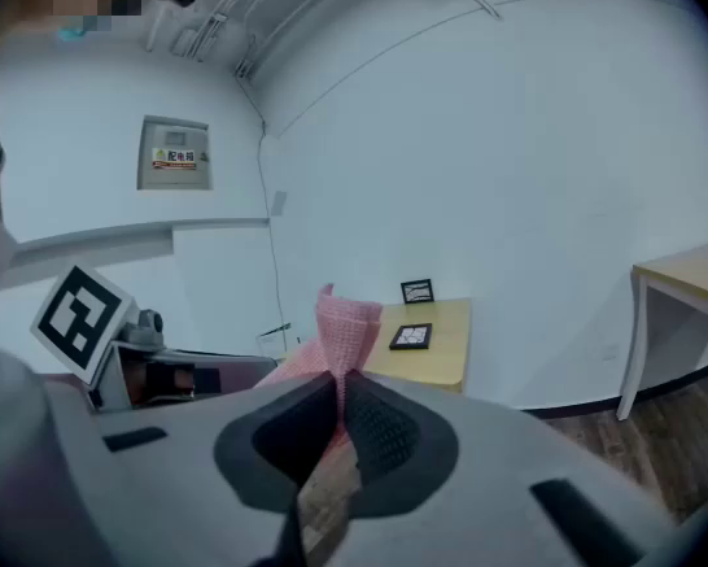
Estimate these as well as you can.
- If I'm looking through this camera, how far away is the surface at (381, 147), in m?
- 0.849 m.
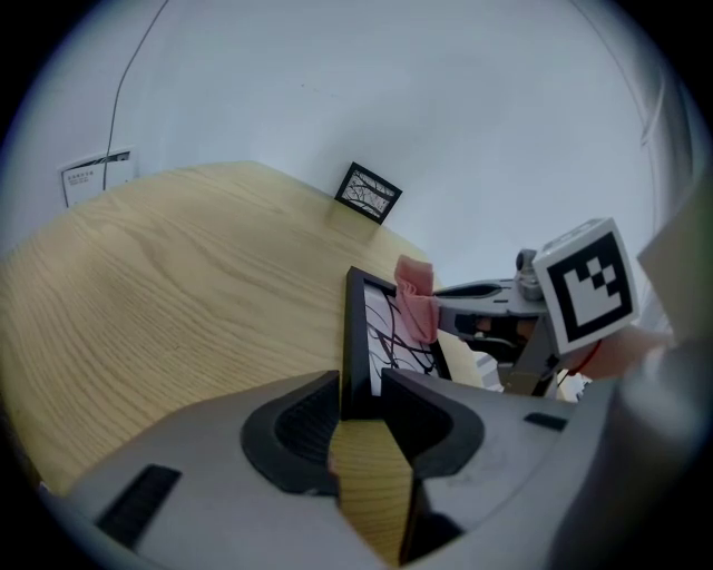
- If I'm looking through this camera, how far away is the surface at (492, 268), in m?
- 0.495 m.
